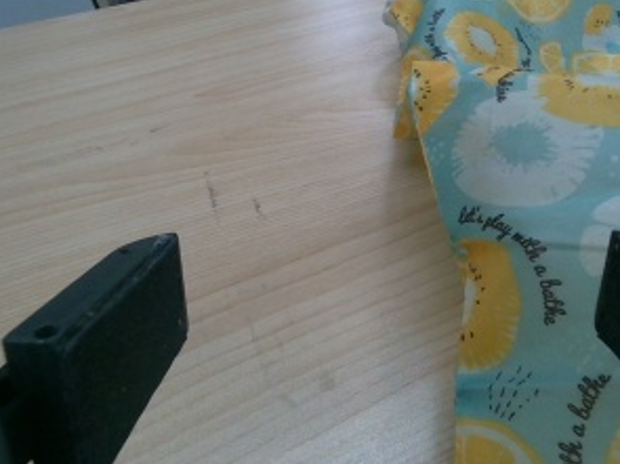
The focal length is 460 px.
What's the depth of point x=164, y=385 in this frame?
That's 18.0cm.
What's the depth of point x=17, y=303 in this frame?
That's 21.3cm.
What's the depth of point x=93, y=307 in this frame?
That's 6.9cm.
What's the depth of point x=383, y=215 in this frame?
That's 22.7cm.
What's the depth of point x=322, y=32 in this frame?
That's 35.8cm.
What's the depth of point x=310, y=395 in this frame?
That's 17.2cm.
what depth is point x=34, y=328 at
Point x=34, y=328 sits about 6.4cm away.
